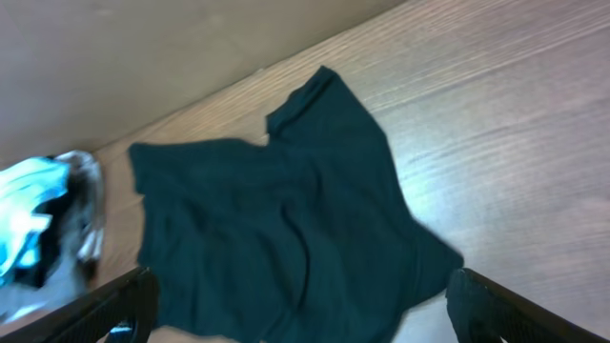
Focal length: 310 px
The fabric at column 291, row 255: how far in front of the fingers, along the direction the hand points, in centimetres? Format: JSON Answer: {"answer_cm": 31.5}
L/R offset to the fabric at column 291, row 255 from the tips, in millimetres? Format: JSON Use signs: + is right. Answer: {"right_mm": -20}
